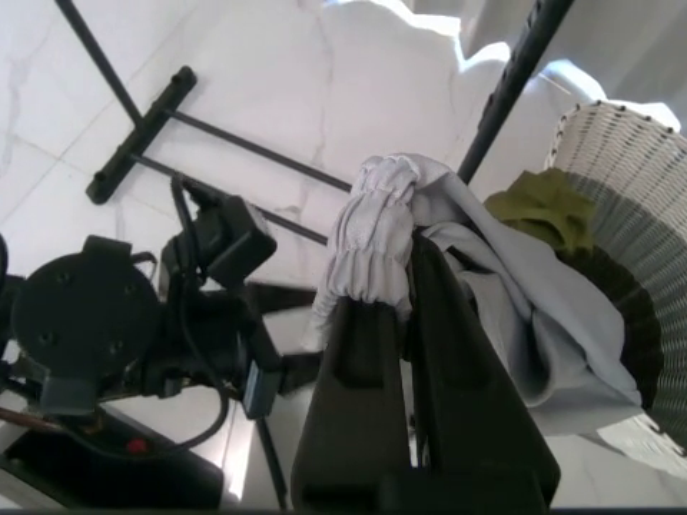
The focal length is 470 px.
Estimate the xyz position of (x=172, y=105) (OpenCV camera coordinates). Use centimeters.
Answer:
(-42.1, -37.6, 114.3)

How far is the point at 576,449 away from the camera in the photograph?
90.5 cm

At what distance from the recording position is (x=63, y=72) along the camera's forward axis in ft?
3.90

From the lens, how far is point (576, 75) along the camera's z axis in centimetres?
119.4

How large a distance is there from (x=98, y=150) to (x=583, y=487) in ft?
4.22

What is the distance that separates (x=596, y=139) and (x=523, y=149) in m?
0.46

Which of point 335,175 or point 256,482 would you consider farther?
point 335,175

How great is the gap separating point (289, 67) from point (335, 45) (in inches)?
5.72

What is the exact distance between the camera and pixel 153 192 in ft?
3.52

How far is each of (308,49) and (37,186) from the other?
744 mm

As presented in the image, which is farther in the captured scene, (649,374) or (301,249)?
(301,249)

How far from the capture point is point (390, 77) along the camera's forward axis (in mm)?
1211

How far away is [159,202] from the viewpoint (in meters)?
1.06

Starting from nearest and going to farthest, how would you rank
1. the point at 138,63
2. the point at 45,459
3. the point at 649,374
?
the point at 45,459, the point at 649,374, the point at 138,63

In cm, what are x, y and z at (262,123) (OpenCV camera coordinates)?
(-20.0, -33.2, 114.9)

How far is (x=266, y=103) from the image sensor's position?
117.0cm

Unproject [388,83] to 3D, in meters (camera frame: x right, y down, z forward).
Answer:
(0.118, -0.456, 1.205)

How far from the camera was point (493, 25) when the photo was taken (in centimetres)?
113.6

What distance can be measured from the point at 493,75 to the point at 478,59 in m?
0.06

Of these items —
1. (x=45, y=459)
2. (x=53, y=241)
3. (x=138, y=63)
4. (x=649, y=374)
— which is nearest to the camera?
(x=45, y=459)

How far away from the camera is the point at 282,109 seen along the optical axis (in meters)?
1.17

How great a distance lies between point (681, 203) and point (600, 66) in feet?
2.03
